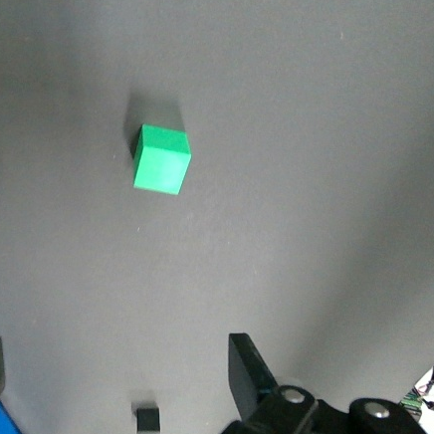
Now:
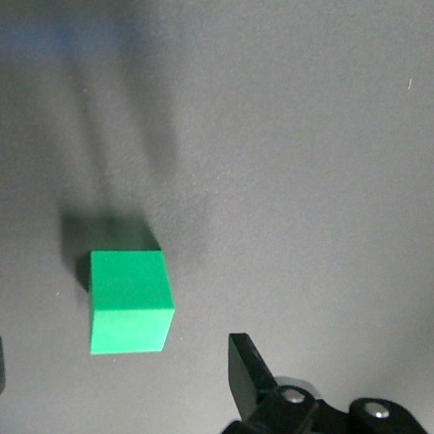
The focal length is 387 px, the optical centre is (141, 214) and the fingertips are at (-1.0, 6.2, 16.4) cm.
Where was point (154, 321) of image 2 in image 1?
[177, 163]
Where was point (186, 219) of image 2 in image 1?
[204, 107]
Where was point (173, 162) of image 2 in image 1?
[201, 67]
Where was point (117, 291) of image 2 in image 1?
[157, 139]
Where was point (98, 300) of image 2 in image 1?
[145, 143]
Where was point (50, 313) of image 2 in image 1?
[106, 172]
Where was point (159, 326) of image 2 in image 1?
[179, 170]
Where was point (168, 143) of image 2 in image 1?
[199, 53]
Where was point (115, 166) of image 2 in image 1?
[164, 65]
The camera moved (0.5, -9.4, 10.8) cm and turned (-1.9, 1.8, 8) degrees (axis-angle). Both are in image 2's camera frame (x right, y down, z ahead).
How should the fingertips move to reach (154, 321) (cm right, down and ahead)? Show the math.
In image 1: (177, 163)
Lens distortion: small
Corrected for the turn = (177, 163) rotated by (1.9, -1.8, -8) degrees = (157, 146)
Disparity in y = 146 − 321 = -175 px
Pixels from centre = 146 − 214 = -68 px
Depth = (focal length × move down − pixels from centre × move ahead) / disparity = (387 × (-9.4) − (-68) × 10.8) / (-175) = (-3637.8 − (-734.4)) / (-175) = -2903.4 / (-175) = 16.6 cm
Right of the camera = (x − centre x) × depth / focal length = (154 − 141) × 16.6 / 387 = 0.6 cm
Down from the camera = (y − centre y) × depth / focal length = (321 − 214) × 16.6 / 387 = 4.6 cm
From the fingertips = (right, down, depth) − fingertips = (0.6, 4.6, 16.6) − (-1.0, 6.2, 16.4) = (1.6, -1.6, 0.2) cm
Would closing now pinch that exact spot? maybe
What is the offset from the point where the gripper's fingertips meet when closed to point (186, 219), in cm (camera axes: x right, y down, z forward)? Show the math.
In image 1: (204, 107)
Lens distortion: small
Corrected for the turn = (204, 107) rotated by (1.9, -1.8, -8) degrees = (176, 87)
Disparity in y = 87 − 219 = -132 px
Pixels from centre = 87 − 214 = -127 px
Depth = (focal length × move down − pixels from centre × move ahead) / disparity = (387 × (-9.4) − (-127) × 10.8) / (-132) = (-3637.8 − (-1371.6)) / (-132) = -2266.2 / (-132) = 17.2 cm
Right of the camera = (x − centre x) × depth / focal length = (186 − 141) × 17.2 / 387 = 2.0 cm
Down from the camera = (y − centre y) × depth / focal length = (219 − 214) × 17.2 / 387 = 0.2 cm
From the fingertips = (right, down, depth) − fingertips = (2.0, 0.2, 17.2) − (-1.0, 6.2, 16.4) = (3.0, -6.0, 0.8) cm
Would closing now pinch that exact spot? no
